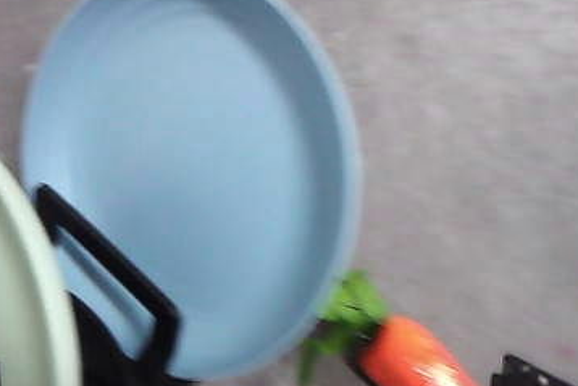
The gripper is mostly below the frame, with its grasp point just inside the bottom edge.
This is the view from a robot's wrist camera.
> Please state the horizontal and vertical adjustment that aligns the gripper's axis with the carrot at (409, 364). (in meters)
Move the gripper 0.084 m to the right and 0.129 m down.
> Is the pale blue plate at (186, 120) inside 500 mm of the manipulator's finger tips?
yep
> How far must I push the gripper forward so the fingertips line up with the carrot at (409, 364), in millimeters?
Around 226 mm to go.
